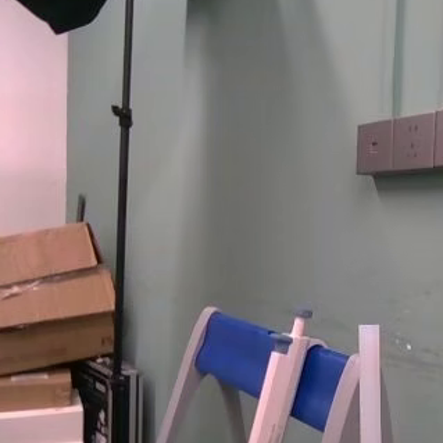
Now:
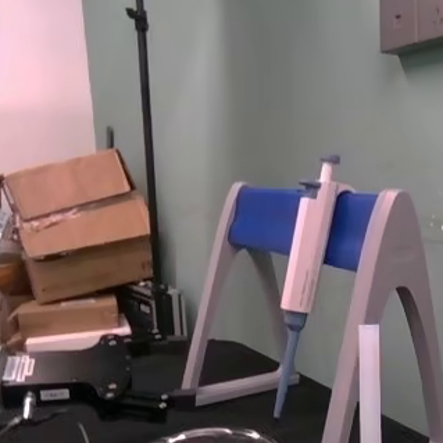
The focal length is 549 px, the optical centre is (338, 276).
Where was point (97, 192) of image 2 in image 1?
[63, 265]
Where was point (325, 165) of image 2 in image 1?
[297, 320]
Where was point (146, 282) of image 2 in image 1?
[104, 359]
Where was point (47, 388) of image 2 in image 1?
out of view
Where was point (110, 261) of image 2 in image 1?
[69, 336]
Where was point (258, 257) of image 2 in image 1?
[225, 383]
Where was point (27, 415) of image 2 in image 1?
out of view
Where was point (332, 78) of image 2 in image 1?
[308, 187]
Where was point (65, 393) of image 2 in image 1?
out of view
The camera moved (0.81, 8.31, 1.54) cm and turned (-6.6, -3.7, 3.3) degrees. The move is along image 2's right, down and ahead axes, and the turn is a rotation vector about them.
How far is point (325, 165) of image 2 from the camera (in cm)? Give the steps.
Match in image 1: (297, 320)
Lens distortion: small
Corrected for the turn = (297, 320) rotated by (6.6, 3.7, -3.3) degrees = (333, 258)
Shift in y = 258 - 165 = 93 px
Pixels from centre = 258 - 276 = -18 px
Depth = (focal length · move down - pixels from centre · move ahead) / shift = (549 · 8.31 - (-18) · 1.54) / 93 = (4562.19 - (-27.72)) / 93 = 4589.91 / 93 = 49.4 cm
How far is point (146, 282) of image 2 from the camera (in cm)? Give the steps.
Match in image 1: (104, 359)
Lens distortion: small
Corrected for the turn = (104, 359) rotated by (6.6, 3.7, -3.3) degrees = (150, 306)
Shift in y = 306 - 282 = 24 px
Pixels from centre = 306 - 276 = 30 px
Depth = (focal length · move down - pixels from centre · move ahead) / shift = (549 · 8.31 - 30 · 1.54) / 24 = (4562.19 - 46.2) / 24 = 4515.99 / 24 = 188.2 cm
